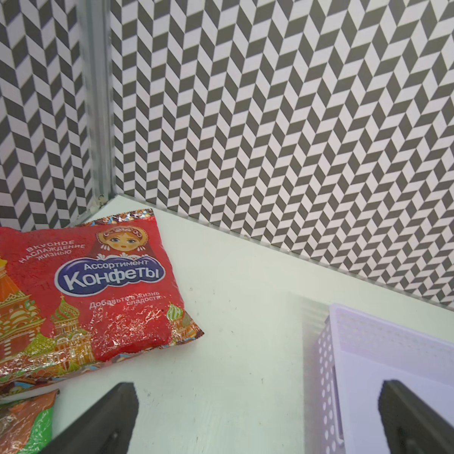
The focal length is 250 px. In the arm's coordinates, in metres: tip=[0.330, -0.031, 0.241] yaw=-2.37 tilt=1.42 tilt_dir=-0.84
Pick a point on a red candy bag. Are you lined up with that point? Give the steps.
Red candy bag: at (86, 303)
Where the gripper would land, going straight down: below the image
Gap right in the image ≈ -0.144 m
Gap up in the image ≈ 0.159 m
Image right, in the arm's axes = (cos(yaw), sin(yaw)) = (cos(-2.37), sin(-2.37)) = (-0.717, -0.697)
Image up, in the arm's axes = (-sin(yaw), cos(yaw)) = (0.697, -0.717)
Move = gap right * image right + gap up * image up = -0.144 * (-0.717, -0.697) + 0.159 * (0.697, -0.717) = (0.214, -0.014) m
Target = tip + move = (0.330, -0.031) + (0.214, -0.014) = (0.544, -0.045) m
Length of the move = sqrt(0.214^2 + (-0.014)^2) = 0.214 m
Lined up (within 0.02 m)? 0.214 >= 0.02, so no
